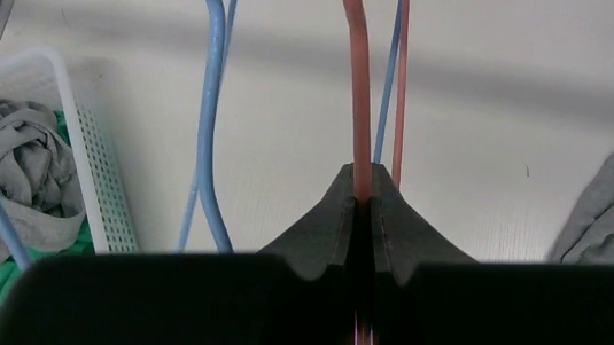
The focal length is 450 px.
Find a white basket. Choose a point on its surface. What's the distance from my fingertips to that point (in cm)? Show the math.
Where the fingertips would meet: pixel (363, 176), depth ≈ 14.9 cm
White basket: pixel (36, 75), depth ≈ 50.5 cm
Forward = object depth − fingertip depth = 50.5 − 14.9 = 35.6 cm
Right of the fingertips ≈ -37.6 cm
Down from the fingertips ≈ -7.3 cm
Total distance = √(forward² + right² + down²) = √(35.6² + (-37.6)² + (-7.3)²) = 52.3 cm
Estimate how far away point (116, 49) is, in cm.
59.4
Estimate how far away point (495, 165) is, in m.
0.48
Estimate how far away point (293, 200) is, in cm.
50.9
